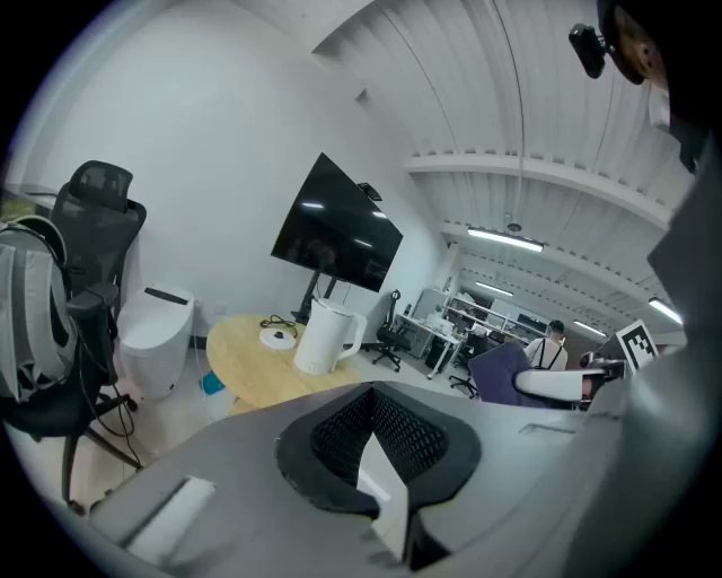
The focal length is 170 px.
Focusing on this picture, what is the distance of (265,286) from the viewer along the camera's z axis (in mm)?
1318

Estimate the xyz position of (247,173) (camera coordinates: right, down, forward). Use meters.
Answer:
(-0.817, -0.828, 0.912)

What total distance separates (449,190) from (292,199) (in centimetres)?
225.4

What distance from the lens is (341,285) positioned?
1.903 m

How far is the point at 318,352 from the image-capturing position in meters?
0.508

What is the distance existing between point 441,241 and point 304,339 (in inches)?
146.51

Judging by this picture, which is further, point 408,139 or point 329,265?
point 408,139

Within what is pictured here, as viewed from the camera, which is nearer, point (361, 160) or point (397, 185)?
point (361, 160)

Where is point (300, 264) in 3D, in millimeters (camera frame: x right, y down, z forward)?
(-407, -170, 1043)

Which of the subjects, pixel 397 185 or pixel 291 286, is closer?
pixel 291 286

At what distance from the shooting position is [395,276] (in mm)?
2608

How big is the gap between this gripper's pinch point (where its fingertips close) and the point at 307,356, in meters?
0.465

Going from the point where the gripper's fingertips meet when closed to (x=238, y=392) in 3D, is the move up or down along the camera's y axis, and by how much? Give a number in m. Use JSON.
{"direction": "down", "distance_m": 0.179}

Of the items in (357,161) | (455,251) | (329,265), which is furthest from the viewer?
(455,251)

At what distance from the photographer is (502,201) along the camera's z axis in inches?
71.38

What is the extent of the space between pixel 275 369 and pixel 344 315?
0.267m

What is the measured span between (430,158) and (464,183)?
62.6cm

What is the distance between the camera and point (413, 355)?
328.9 centimetres

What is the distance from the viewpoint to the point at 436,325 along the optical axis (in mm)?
2739

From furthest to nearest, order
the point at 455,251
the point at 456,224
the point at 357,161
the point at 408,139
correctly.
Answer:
the point at 455,251 → the point at 456,224 → the point at 408,139 → the point at 357,161

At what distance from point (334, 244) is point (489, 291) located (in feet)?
16.775

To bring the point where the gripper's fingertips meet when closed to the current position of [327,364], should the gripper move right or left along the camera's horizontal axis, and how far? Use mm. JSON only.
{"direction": "left", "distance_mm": 128}

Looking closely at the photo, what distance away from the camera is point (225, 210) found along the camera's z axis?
2.983ft

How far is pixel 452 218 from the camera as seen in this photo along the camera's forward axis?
286.8cm

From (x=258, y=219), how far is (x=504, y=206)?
116.55 inches

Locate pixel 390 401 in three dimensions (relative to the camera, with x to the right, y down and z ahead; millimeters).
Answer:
(14, 57, 79)

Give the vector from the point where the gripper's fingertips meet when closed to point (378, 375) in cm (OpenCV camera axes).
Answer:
(17.6, 104.3, 196.9)
